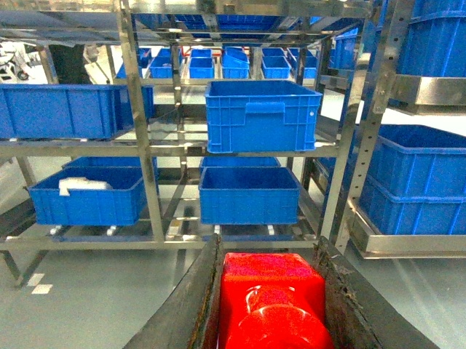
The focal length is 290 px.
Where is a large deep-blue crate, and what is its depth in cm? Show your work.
Pixel: (253, 115)
Edge pixels: (206, 117), (316, 115)
Apparent size = √((316 − 206)² + (117 − 115)²) = 110 px
True size ≈ 30.6 cm
Depth = focal length × true size / apparent size = 290 × 30.6 / 110 = 80.7 cm
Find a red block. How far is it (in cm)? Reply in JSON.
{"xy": [272, 294], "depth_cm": 8.0}
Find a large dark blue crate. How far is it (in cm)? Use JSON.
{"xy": [395, 214], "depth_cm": 102.4}
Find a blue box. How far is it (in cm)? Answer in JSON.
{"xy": [117, 206], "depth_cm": 120.4}
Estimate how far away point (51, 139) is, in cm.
100.8
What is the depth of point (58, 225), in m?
1.25
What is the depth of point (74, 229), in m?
1.34
